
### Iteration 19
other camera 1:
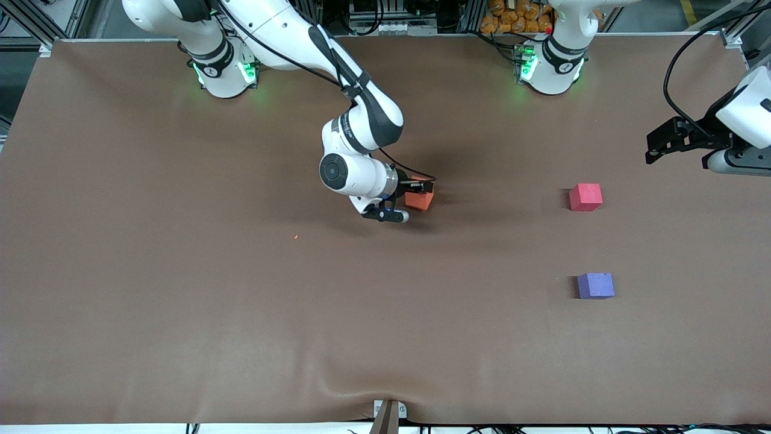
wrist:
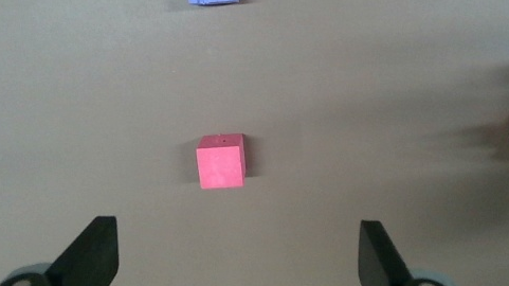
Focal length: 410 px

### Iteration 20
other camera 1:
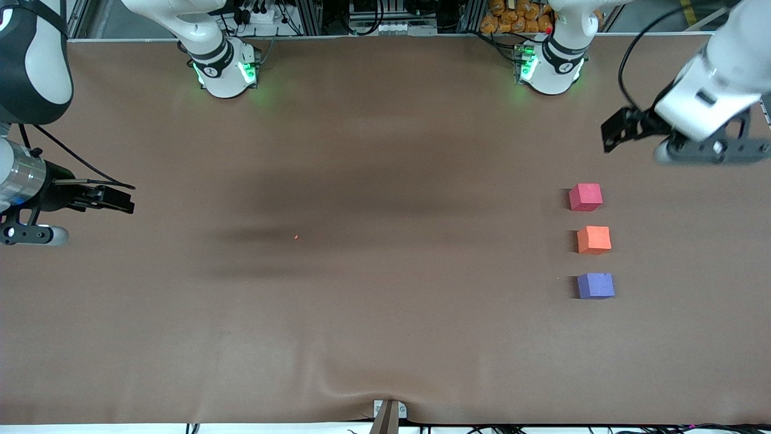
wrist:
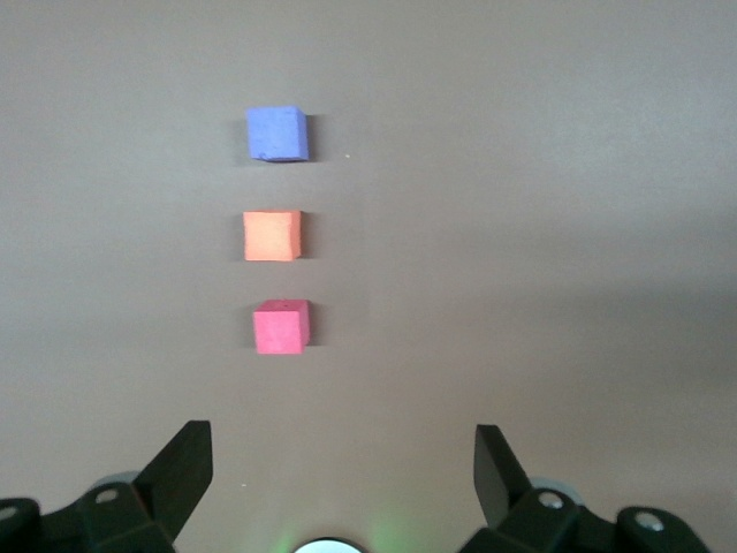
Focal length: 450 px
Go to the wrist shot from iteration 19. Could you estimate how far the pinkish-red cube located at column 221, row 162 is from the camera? ~56.3cm
